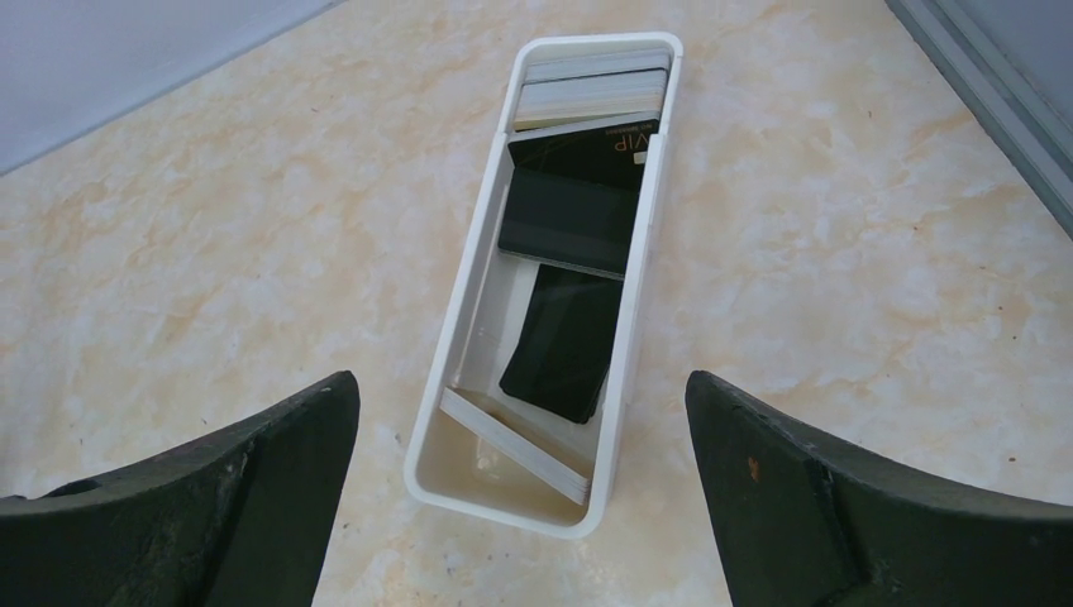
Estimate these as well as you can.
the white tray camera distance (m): 0.28
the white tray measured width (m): 0.10
